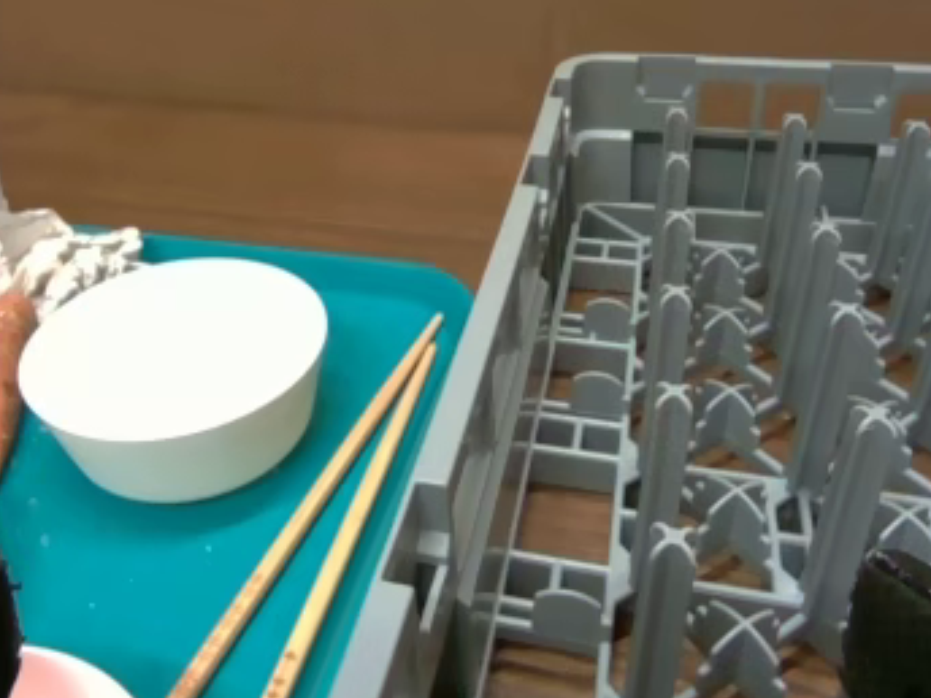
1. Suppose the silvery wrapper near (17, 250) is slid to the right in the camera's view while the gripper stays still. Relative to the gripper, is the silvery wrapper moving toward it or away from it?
toward it
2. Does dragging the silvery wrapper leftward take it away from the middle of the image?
yes
